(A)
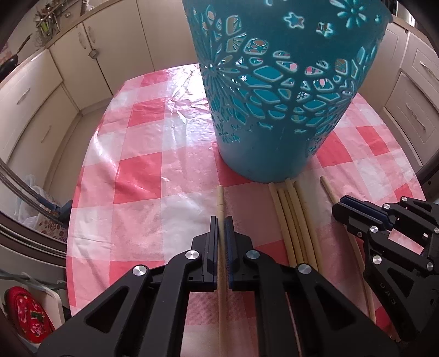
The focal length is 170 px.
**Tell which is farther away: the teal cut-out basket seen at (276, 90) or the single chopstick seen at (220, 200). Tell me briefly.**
I'd go with the single chopstick.

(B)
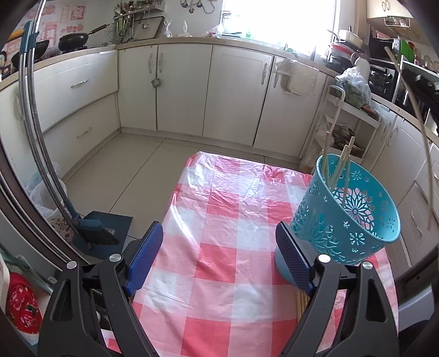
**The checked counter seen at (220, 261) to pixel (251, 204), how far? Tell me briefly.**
approx 0.13m

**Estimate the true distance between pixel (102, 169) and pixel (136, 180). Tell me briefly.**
Best guess: 0.30m.

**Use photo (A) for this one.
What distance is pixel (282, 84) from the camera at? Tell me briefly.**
Looks like 0.06m.

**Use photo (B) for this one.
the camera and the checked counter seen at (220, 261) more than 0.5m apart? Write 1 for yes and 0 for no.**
0

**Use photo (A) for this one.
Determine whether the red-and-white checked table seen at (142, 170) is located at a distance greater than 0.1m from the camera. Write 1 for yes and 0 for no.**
1

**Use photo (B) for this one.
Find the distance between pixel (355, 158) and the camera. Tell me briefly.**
0.81m from the camera.

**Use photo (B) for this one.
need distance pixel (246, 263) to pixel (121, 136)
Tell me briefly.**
About 1.42m, straight-line.

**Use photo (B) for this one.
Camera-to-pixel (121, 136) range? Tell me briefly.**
1.24m, roughly.

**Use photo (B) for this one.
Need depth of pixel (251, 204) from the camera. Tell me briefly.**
It's about 0.31m away.

